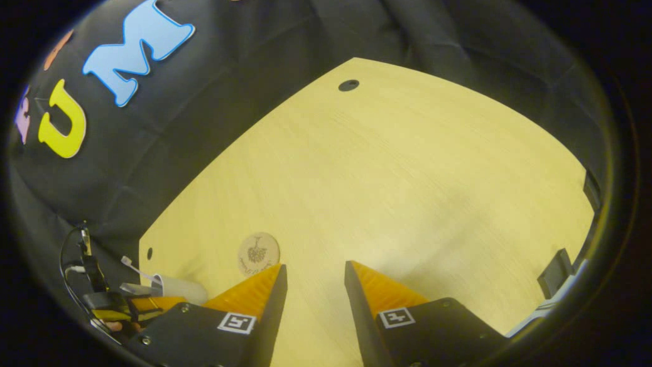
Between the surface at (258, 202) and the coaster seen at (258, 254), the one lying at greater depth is the surface at (258, 202).
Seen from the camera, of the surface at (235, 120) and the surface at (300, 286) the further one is the surface at (235, 120).
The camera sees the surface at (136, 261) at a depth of 28.3in.
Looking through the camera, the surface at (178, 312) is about 2.2in away.
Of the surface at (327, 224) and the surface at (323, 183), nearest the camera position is the surface at (327, 224).
